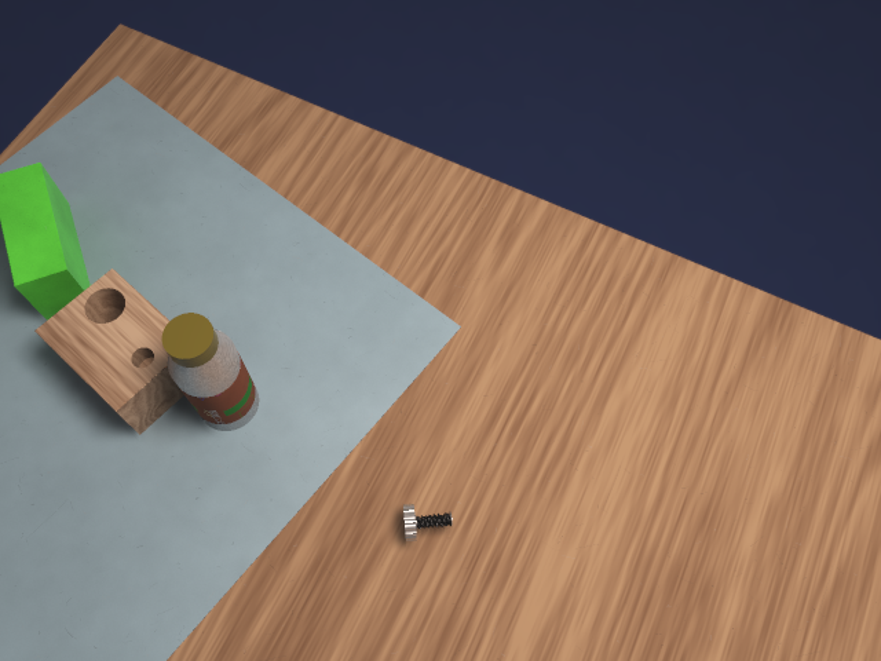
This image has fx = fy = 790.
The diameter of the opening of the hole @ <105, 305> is 1 inch.
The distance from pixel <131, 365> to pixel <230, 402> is 3 inches.
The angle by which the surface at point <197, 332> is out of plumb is 90 deg.
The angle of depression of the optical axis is 65 deg.
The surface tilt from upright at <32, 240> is 90 deg.
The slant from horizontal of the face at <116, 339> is 0 deg.
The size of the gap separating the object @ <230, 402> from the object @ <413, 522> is 5 inches.
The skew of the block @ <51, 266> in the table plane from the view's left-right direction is 67 deg.
